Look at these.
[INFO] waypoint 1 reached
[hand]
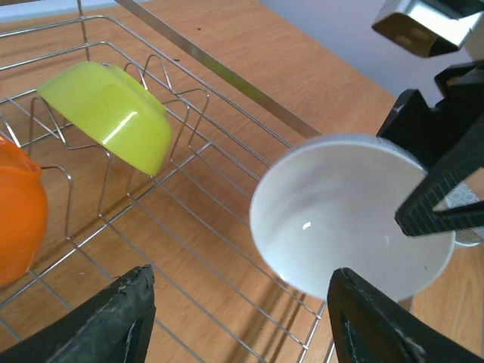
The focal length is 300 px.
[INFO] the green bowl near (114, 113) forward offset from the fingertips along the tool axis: 13.6cm
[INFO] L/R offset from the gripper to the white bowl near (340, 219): 6.8cm right
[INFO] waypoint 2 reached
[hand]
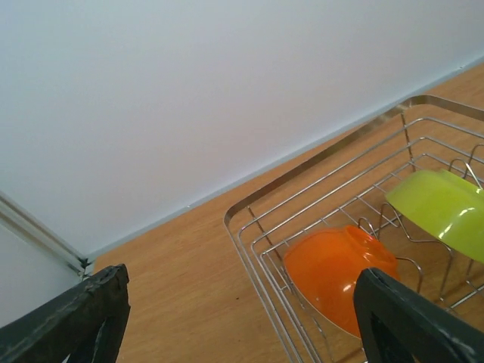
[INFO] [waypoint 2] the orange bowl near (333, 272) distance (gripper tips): 18.0cm
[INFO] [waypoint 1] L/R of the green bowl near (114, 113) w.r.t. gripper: left
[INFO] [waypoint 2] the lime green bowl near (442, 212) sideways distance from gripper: 17.6cm right
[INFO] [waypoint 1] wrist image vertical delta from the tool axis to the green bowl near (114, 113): 2.3cm up
